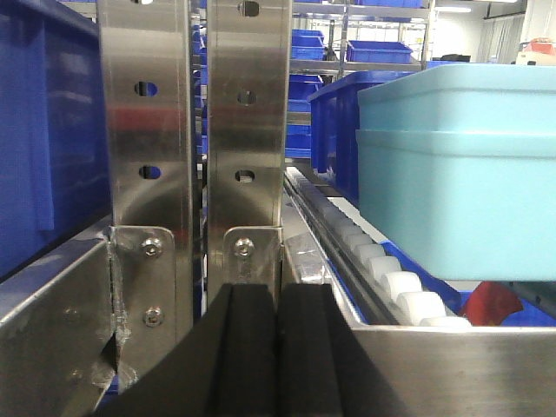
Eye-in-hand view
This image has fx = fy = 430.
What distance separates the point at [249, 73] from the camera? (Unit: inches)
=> 9.8 in
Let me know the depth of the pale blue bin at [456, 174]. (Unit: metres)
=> 0.273 m
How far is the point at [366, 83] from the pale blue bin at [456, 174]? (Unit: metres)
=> 0.241 m
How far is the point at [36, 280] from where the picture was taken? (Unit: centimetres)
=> 22.9 cm
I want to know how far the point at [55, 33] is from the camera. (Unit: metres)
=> 0.298 m
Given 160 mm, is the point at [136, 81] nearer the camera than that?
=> no
